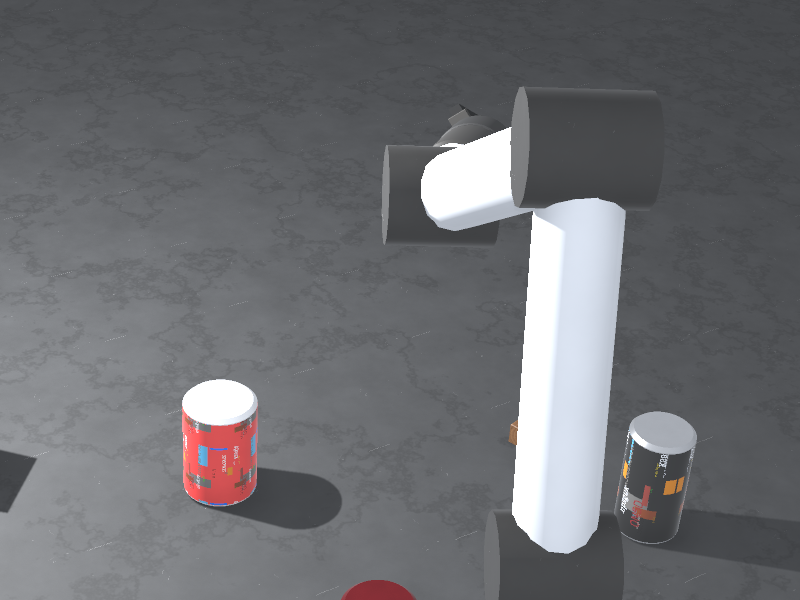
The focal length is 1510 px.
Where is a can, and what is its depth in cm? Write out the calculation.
Location: (654, 477)
Opposite edges: (641, 542), (667, 413)
Size in pixels = √((667 - 641)² + (542 - 413)²) = 132 px
Actual size ≈ 13.3 cm
Distance from the camera = focal length × actual size / size in pixels = 1510 × 13.3 / 132 = 152.1 cm
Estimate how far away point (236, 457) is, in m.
1.493
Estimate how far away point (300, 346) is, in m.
1.775
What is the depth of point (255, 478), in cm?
153.9
